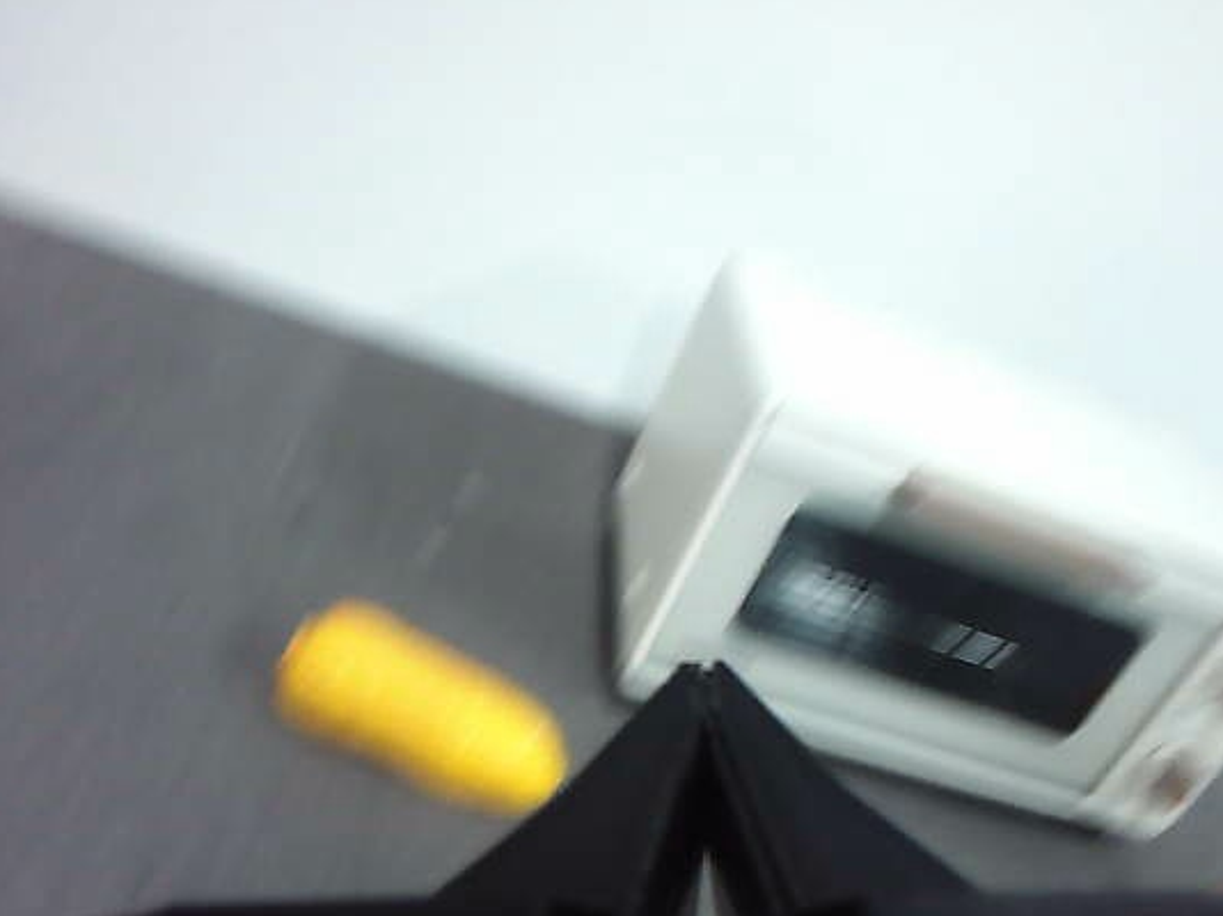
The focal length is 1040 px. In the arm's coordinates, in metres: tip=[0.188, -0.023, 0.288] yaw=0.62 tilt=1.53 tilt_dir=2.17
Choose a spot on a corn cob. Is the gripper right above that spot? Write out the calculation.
Corn cob: pixel (420, 701)
Going straight down, the gripper lands: below the image
Gap right in the image ≈ -0.034 m
Gap up in the image ≈ 0.282 m
Image right, in the arm's axes = (cos(yaw), sin(yaw)) = (cos(0.62), sin(0.62)) = (0.814, 0.581)
Image up, in the arm's axes = (-sin(yaw), cos(yaw)) = (-0.581, 0.814)
Move = gap right × image right + gap up × image up = -0.034 × (0.814, 0.581) + 0.282 × (-0.581, 0.814) = (-0.192, 0.210) m
Target = tip + move = (0.188, -0.023) + (-0.192, 0.210) = (-0.004, 0.187) m
Length of the move = √((-0.192)² + 0.210²) = 0.285 m
Lined up (within 0.02 m)? 0.285 ≥ 0.02, so no
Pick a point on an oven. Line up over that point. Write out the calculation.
Oven: pixel (958, 575)
Going straight down, the gripper lands: below the image
Gap right in the image ≈ 0.194 m
Gap up in the image ≈ 0.373 m
Image right, in the arm's axes = (cos(yaw), sin(yaw)) = (cos(0.62), sin(0.62)) = (0.814, 0.581)
Image up, in the arm's axes = (-sin(yaw), cos(yaw)) = (-0.581, 0.814)
Move = gap right × image right + gap up × image up = 0.194 × (0.814, 0.581) + 0.373 × (-0.581, 0.814) = (-0.059, 0.416) m
Target = tip + move = (0.188, -0.023) + (-0.059, 0.416) = (0.129, 0.393) m
Length of the move = √((-0.059)² + 0.416²) = 0.420 m
Lined up to begin with (within 0.02 m)? 0.420 ≥ 0.02, so no
